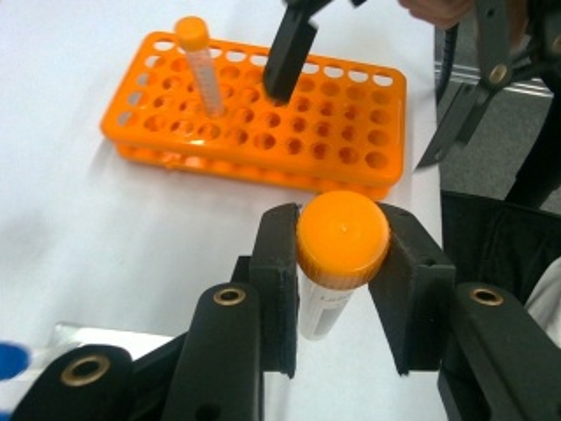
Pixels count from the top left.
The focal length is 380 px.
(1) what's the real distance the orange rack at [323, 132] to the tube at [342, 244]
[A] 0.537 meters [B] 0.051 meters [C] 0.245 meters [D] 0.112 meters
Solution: [C] 0.245 meters
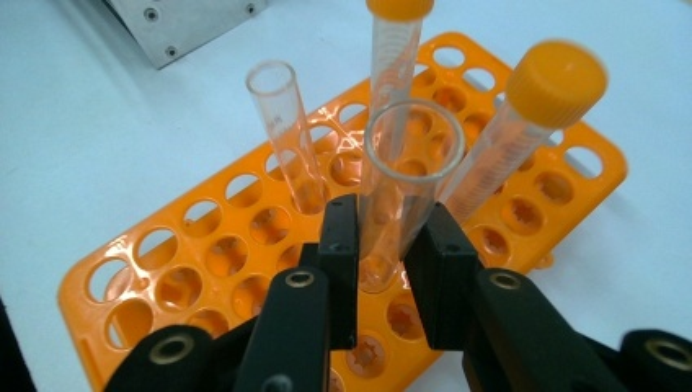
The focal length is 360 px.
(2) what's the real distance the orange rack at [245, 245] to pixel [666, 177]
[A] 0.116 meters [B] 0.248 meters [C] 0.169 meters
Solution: [B] 0.248 meters
